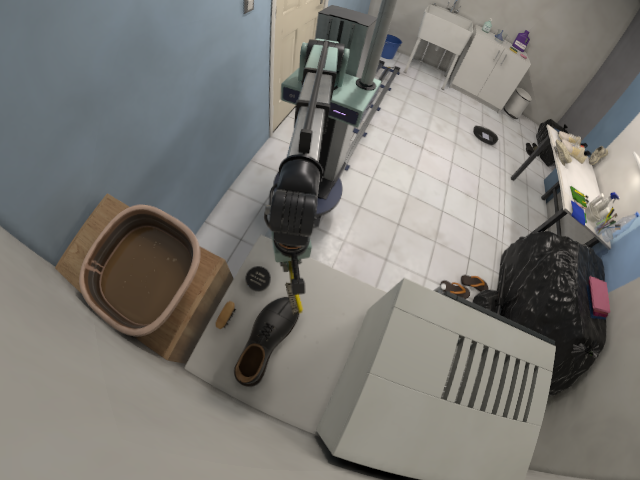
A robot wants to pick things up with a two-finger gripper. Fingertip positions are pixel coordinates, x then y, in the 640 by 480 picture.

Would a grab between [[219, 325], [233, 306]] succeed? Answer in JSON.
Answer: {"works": false, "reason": "too_narrow"}

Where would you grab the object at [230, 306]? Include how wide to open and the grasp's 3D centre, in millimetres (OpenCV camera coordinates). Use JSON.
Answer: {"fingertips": [[216, 311], [237, 321]], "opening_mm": 69, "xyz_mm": [-265, 217, 791]}

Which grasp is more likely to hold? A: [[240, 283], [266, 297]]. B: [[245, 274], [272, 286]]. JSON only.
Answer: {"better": "B", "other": "slips"}

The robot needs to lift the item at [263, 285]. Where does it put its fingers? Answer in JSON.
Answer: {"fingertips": [[243, 278], [270, 288]]}

